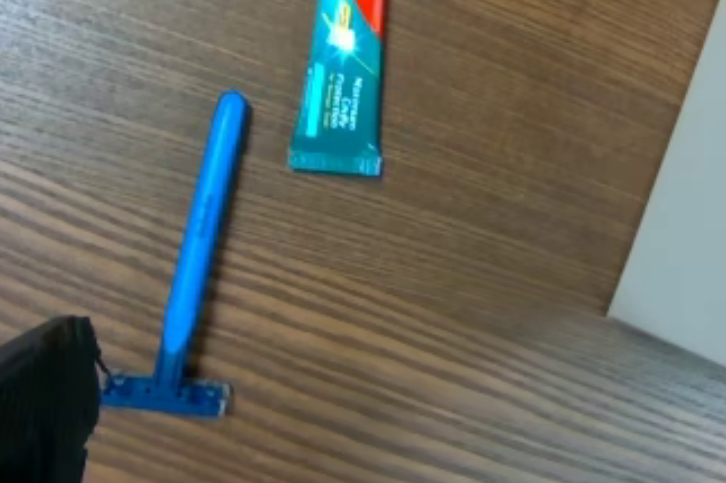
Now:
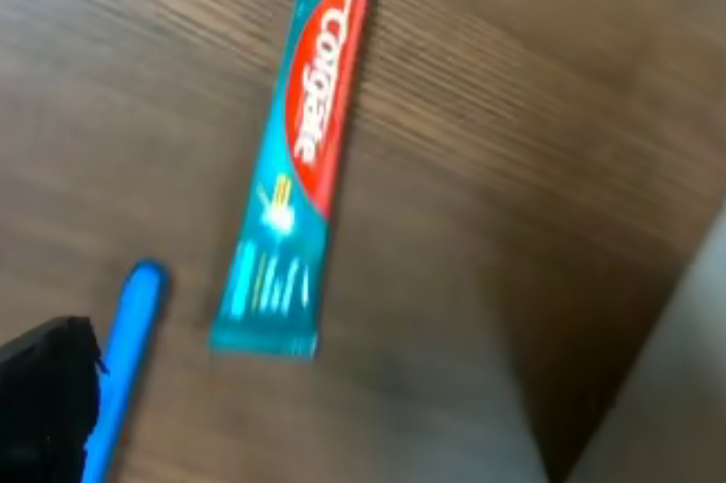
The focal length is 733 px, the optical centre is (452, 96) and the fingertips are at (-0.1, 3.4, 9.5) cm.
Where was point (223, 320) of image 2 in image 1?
[299, 141]
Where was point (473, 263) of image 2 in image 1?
[504, 93]
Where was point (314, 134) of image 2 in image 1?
out of view
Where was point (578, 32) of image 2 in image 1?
out of view
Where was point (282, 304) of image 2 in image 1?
[349, 121]
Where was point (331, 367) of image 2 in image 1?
[396, 191]
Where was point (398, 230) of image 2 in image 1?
[439, 65]
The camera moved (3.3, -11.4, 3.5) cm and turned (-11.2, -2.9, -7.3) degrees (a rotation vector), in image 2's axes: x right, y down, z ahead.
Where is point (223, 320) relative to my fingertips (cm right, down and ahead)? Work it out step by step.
Match in image 1: (299, 141)
Lens distortion: small
Corrected for the turn = (299, 141) rotated by (11.2, 2.9, 7.3) degrees = (341, -20)
Disparity in y = -20 - 320 = -340 px
Pixels from centre = -20 - 96 = -116 px
Depth = (focal length * move down - pixels from centre * move ahead) / disparity = (733 * (-11.4) - (-116) * 3.5) / (-340) = (-8356.2 - (-406)) / (-340) = -7950.2 / (-340) = 23.4 cm
Right of the camera = (x - centre x) * depth / focal length = (223 - 452) * 23.4 / 733 = -7.3 cm
Down from the camera = (y - centre y) * depth / focal length = (320 - 96) * 23.4 / 733 = 7.2 cm
Offset = (right, down, depth) - fingertips = (-7.3, 7.2, 23.4) - (-0.1, 3.4, 9.5) = (-7.2, 3.8, 13.9) cm
Between the fingers? no
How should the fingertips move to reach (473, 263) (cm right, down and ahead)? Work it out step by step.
Match in image 1: (504, 93)
Lens distortion: small
Corrected for the turn = (504, 93) rotated by (11.2, 2.9, 7.3) degrees = (552, -43)
Disparity in y = -43 - 263 = -306 px
Pixels from centre = -43 - 96 = -139 px
Depth = (focal length * move down - pixels from centre * move ahead) / disparity = (733 * (-11.4) - (-139) * 3.5) / (-306) = (-8356.2 - (-486.5)) / (-306) = -7869.7 / (-306) = 25.7 cm
Right of the camera = (x - centre x) * depth / focal length = (473 - 452) * 25.7 / 733 = 0.7 cm
Down from the camera = (y - centre y) * depth / focal length = (263 - 96) * 25.7 / 733 = 5.9 cm
Offset = (right, down, depth) - fingertips = (0.7, 5.9, 25.7) - (-0.1, 3.4, 9.5) = (0.8, 2.5, 16.2) cm
Between the fingers? no
